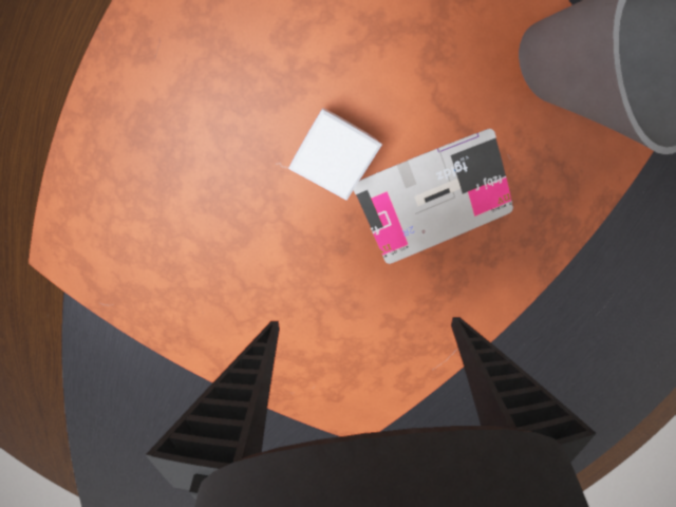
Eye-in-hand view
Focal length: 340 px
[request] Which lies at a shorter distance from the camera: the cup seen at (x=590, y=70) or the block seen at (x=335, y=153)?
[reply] The cup
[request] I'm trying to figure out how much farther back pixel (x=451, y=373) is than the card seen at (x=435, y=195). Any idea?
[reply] Approx. 6.8 centimeters
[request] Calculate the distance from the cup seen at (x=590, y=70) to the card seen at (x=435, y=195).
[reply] Approx. 10.8 centimeters
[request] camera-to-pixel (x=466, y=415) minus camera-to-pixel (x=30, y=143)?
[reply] Approx. -49.5 centimeters
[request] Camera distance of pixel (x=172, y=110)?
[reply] Approx. 15.4 centimeters
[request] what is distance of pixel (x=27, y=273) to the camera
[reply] Approx. 100.1 centimeters
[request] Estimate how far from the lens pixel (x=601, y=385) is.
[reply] Approx. 28.7 centimeters
